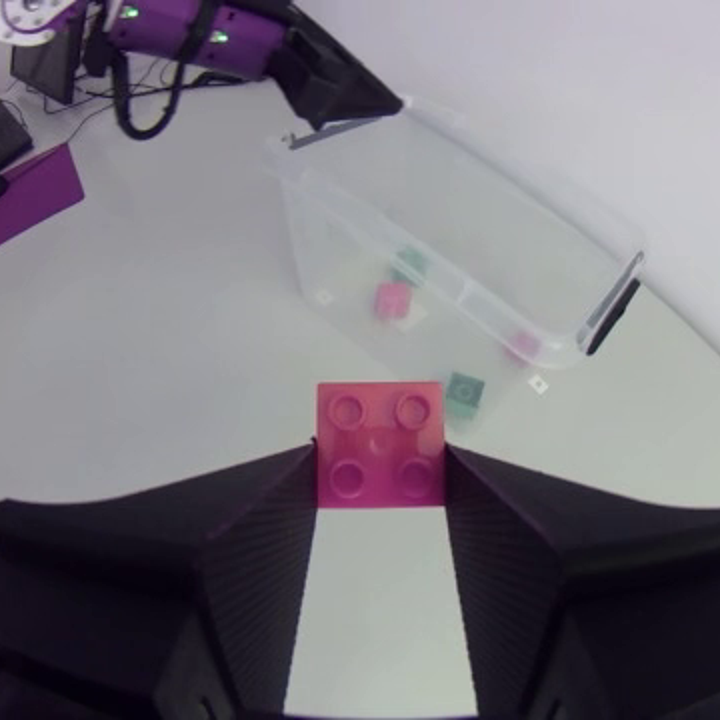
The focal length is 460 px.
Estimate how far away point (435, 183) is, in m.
0.448
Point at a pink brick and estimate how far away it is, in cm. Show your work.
Pixel: (381, 419)
Opposite edges: (381, 383), (381, 507)
Size in the image = 507 - 383 = 124 px
Real size ≈ 3.0 cm
Distance from the camera = focal length * real size / size in the image = 460 * 3.0 / 124 = 11.1 cm
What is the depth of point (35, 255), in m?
0.464
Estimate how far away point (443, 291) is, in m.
0.264
